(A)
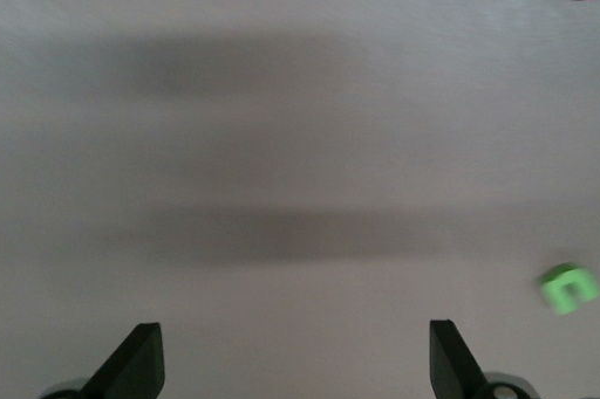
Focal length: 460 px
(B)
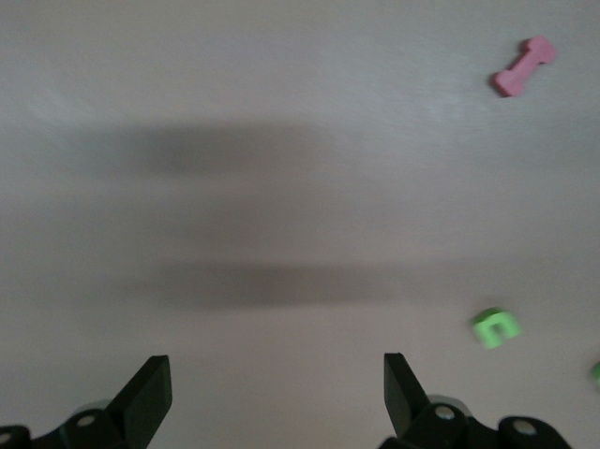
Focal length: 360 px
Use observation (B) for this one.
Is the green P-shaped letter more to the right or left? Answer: Right
